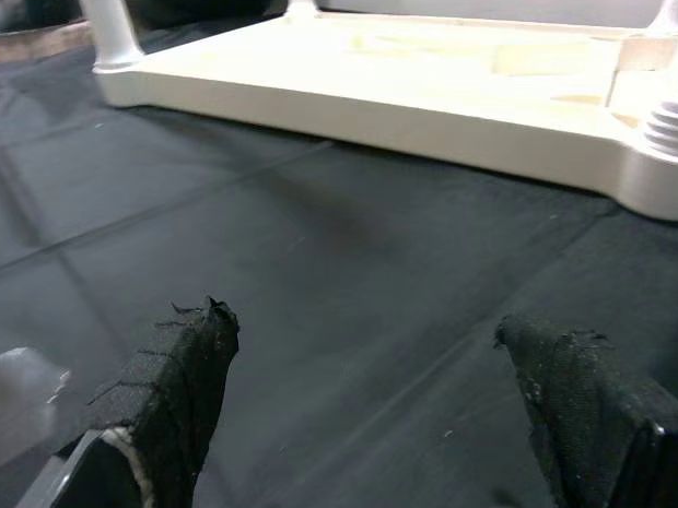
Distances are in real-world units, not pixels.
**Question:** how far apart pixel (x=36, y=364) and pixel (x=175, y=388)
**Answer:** 14.2 centimeters

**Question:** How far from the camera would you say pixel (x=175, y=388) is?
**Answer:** 7.5 centimeters

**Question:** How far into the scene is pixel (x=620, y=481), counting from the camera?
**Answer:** 6.6 centimeters

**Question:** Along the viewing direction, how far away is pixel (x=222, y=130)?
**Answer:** 37.8 centimeters

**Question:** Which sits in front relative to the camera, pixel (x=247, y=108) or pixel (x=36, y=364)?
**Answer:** pixel (x=36, y=364)

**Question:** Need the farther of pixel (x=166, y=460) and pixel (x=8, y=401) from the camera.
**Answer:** pixel (x=8, y=401)

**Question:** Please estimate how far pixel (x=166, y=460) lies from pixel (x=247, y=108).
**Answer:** 34.5 centimeters

